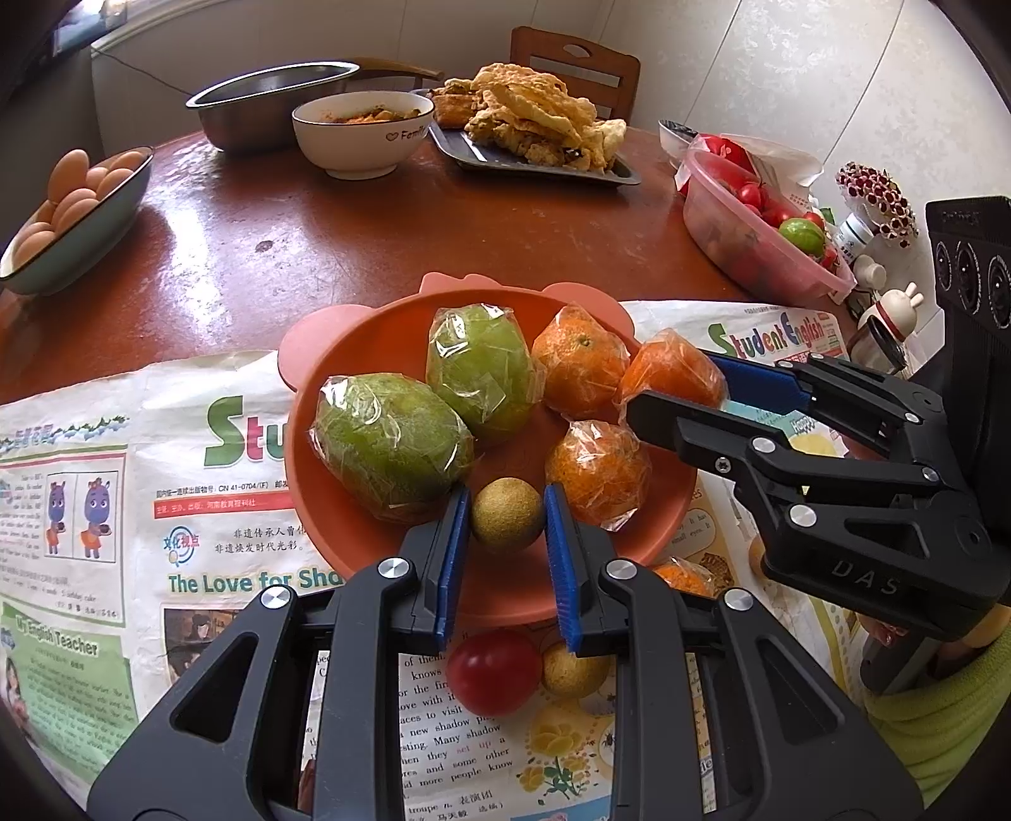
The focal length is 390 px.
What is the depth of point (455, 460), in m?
0.112
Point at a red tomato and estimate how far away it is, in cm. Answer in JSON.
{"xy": [493, 671], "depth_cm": 9.2}
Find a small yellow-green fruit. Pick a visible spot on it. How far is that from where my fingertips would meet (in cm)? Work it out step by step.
Where the fingertips would meet: pixel (504, 505), depth ≈ 13.1 cm
Small yellow-green fruit: pixel (507, 514), depth ≈ 10.7 cm
Ahead = object depth - fingertip depth = 10.7 - 13.1 = -2.4 cm
Right of the fingertips ≈ 0.1 cm
Down from the fingertips ≈ -0.4 cm
Straight-line distance = √(ahead² + right² + down²) = √((-2.4)² + 0.1² + (-0.4)²) = 2.4 cm
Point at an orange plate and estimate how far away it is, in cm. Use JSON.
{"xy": [345, 340], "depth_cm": 13.6}
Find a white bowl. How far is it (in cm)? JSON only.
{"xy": [363, 149], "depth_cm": 21.4}
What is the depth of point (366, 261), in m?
0.201
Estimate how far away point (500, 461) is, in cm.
14.8
